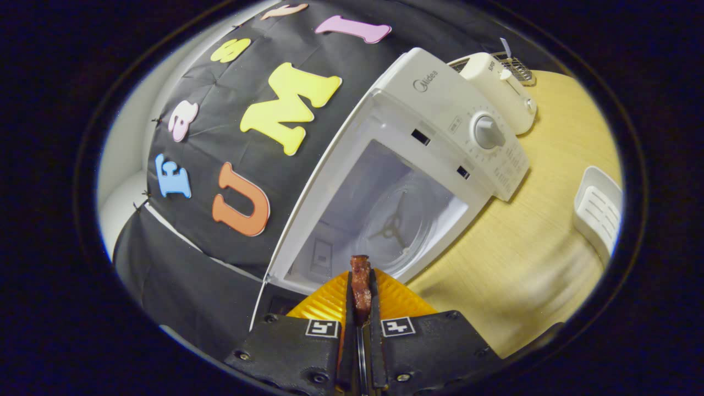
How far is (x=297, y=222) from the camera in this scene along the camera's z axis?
0.173 metres

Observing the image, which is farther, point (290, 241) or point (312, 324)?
point (290, 241)

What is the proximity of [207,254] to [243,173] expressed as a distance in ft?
1.606

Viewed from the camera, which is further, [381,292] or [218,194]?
[218,194]

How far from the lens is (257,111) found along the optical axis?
51.5 centimetres

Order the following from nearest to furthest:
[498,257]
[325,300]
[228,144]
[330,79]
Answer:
1. [325,300]
2. [498,257]
3. [330,79]
4. [228,144]

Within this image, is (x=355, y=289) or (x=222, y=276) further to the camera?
(x=222, y=276)

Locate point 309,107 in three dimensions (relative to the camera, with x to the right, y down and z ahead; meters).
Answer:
(-0.153, -0.380, 0.519)

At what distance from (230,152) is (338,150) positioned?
0.674m

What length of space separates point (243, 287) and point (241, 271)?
0.353 ft

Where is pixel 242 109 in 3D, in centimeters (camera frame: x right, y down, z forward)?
(-44.0, -42.4, 50.4)

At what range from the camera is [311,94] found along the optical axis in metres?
0.497

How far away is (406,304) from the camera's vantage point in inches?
3.29

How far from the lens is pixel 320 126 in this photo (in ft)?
1.799

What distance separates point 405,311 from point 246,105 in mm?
800

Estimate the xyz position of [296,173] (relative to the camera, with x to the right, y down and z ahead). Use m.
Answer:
(-0.205, -0.123, 0.609)

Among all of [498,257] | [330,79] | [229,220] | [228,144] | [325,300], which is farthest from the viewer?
[229,220]

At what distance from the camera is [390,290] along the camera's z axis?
0.334 ft

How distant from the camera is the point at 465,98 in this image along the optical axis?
0.365 feet

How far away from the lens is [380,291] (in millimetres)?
101

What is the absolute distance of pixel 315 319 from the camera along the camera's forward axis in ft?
0.215

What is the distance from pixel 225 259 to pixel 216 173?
18.54 inches

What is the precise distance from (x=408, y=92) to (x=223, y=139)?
2.472 ft
